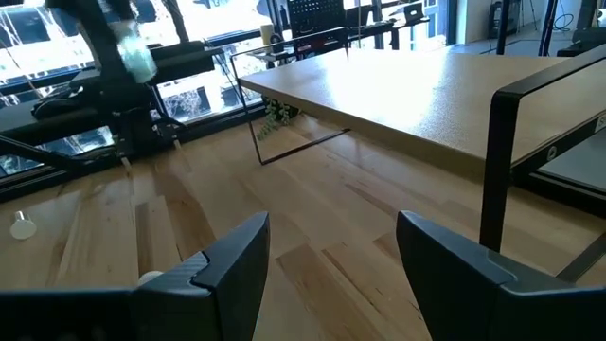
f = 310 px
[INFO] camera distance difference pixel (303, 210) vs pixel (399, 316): 14.7 cm
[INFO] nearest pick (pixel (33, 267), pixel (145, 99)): pixel (33, 267)
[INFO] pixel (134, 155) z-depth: 64.5 cm
